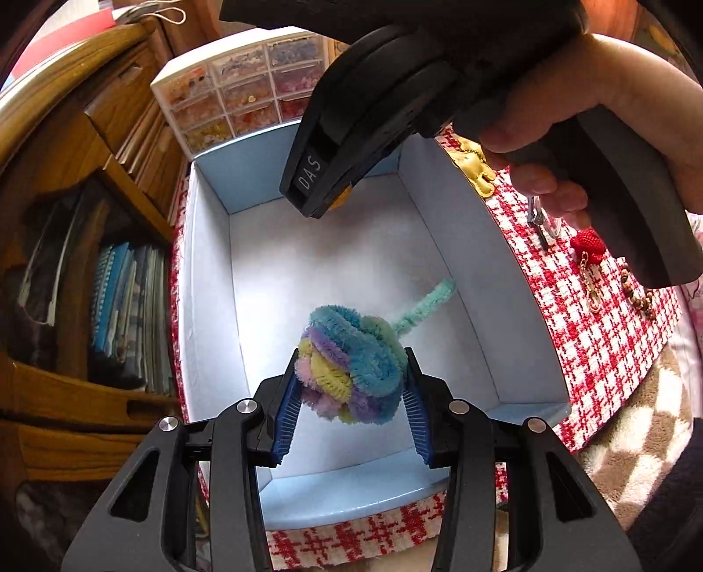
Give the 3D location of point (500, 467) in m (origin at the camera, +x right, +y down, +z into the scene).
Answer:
(0.098, 0.116, 0.128)

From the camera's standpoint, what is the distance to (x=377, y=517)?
0.12 m

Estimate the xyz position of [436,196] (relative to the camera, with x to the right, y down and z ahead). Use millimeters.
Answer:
(60, -64, 173)

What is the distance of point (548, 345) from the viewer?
0.10 metres

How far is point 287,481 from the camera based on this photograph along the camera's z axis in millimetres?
122

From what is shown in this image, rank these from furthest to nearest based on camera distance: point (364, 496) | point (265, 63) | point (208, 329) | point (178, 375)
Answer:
point (265, 63) → point (178, 375) → point (208, 329) → point (364, 496)

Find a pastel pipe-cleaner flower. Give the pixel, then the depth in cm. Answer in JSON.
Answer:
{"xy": [346, 357], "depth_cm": 8.8}

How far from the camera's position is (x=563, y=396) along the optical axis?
0.286 feet

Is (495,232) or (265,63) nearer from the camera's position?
(495,232)

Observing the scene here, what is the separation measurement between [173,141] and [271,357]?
23.06 inches

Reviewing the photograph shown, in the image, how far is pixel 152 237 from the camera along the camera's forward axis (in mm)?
368

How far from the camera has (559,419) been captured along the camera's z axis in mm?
80

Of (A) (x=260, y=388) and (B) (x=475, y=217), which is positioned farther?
(B) (x=475, y=217)

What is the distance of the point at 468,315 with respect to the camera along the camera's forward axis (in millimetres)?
170

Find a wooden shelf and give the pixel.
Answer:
(66, 219)

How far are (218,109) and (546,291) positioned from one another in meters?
0.36

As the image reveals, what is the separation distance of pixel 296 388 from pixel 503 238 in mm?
119

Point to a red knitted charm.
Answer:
(587,246)

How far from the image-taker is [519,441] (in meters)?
0.06

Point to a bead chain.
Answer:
[636, 295]

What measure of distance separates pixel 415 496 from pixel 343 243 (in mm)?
163

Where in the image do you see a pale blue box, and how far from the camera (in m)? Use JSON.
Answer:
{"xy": [206, 281], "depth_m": 0.134}
